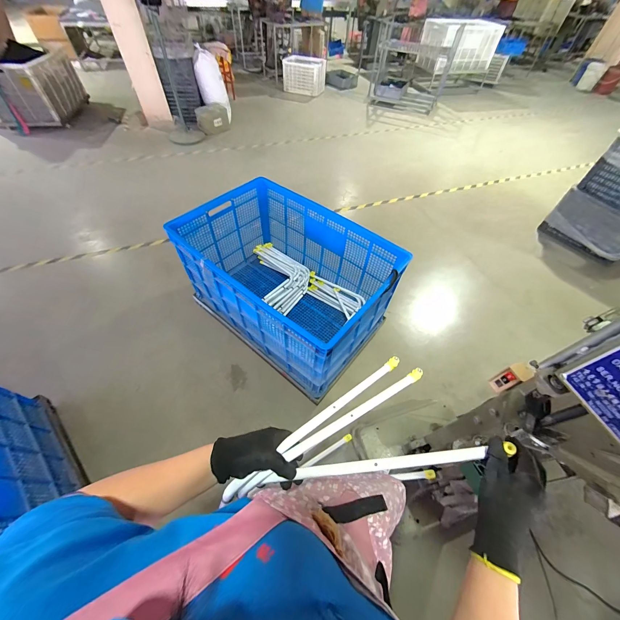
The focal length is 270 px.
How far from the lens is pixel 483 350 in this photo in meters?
1.59

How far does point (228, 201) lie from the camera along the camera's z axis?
1.57m

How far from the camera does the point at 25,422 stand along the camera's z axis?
118.4 cm

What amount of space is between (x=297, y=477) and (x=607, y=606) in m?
1.79

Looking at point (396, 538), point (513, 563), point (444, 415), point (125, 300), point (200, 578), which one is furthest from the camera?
point (125, 300)

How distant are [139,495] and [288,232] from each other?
1.72 m

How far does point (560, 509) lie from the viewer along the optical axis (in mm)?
1301

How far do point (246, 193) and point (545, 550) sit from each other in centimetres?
240.4

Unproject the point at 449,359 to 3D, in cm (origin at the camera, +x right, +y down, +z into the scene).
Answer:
(89.0, 31.3, 169.9)

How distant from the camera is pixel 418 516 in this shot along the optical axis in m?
1.17

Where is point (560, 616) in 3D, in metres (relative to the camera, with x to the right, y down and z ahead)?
(1.059, 1.297, 1.128)

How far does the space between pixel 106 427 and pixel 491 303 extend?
2758 mm

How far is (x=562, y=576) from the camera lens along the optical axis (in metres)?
1.21

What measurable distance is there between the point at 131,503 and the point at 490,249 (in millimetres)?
2913

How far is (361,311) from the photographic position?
106.8 centimetres

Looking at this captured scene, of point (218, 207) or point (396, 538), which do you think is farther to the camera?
point (218, 207)

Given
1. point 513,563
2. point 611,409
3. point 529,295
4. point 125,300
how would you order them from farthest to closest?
point 125,300, point 529,295, point 513,563, point 611,409

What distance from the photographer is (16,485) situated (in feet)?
2.89

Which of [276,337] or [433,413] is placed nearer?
[276,337]

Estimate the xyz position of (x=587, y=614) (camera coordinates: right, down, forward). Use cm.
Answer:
(117.5, 128.8, 112.8)

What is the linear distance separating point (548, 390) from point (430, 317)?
242.1cm

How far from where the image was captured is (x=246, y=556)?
20.6 centimetres
